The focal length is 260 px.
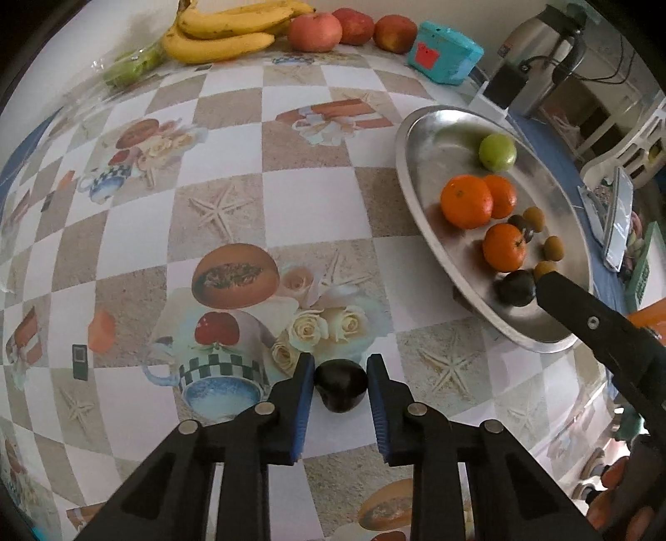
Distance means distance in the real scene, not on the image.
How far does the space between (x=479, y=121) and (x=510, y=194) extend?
0.338 feet

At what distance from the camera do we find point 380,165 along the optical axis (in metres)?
0.180

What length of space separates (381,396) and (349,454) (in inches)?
2.53

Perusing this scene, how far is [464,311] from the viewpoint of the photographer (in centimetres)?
15.9

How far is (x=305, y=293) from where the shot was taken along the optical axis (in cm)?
14.5

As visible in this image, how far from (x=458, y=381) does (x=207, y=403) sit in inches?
5.97

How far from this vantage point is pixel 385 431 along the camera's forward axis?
0.074 meters

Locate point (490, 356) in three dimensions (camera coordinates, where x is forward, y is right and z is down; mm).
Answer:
(154, 108, 45)

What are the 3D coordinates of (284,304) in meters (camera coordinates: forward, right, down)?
(0.141, -0.030, 0.006)

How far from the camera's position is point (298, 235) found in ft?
0.503

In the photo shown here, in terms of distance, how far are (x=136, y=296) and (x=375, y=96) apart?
27.9cm

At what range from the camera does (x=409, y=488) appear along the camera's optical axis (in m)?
0.120

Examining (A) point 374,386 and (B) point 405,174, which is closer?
(A) point 374,386

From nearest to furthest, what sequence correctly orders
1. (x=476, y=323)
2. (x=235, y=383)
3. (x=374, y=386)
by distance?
(x=374, y=386) < (x=235, y=383) < (x=476, y=323)

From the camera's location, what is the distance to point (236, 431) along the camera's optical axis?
6.4 centimetres

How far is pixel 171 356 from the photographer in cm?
12.0

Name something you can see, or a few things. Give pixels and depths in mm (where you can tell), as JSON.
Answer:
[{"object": "round steel tray", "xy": [420, 195]}, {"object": "green fruit", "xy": [497, 152], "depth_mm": 179}, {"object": "small dark plum", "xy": [340, 385], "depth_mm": 111}]
